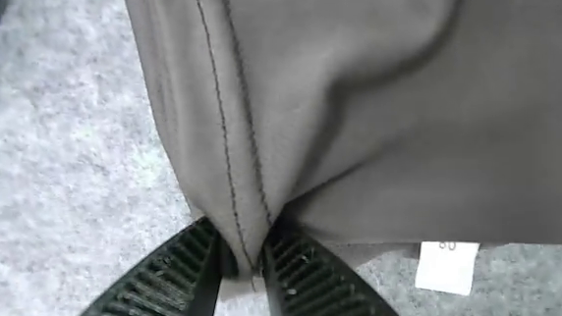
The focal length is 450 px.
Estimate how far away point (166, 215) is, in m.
0.150
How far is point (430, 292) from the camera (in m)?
0.154
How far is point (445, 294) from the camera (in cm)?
15.4
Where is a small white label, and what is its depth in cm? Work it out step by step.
Location: (448, 266)
Edges: (418, 261), (474, 270)
Size in the image = sqrt((474 - 418)^2 + (270 - 261)^2) = 57 px
Actual size ≈ 1.9 cm
Depth = focal length * actual size / size in the image = 450 * 1.9 / 57 = 15.0 cm
